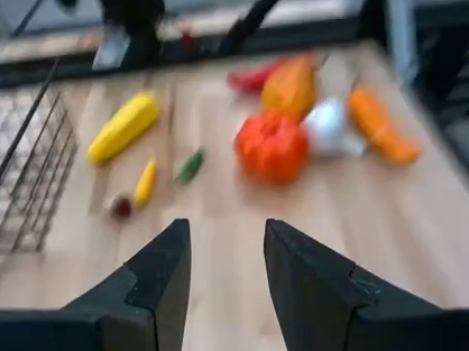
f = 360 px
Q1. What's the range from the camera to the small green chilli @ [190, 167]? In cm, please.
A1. around 42.4cm

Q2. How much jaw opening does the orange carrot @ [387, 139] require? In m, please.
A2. around 0.033m

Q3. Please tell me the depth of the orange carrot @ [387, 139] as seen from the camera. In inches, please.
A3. around 15.2in

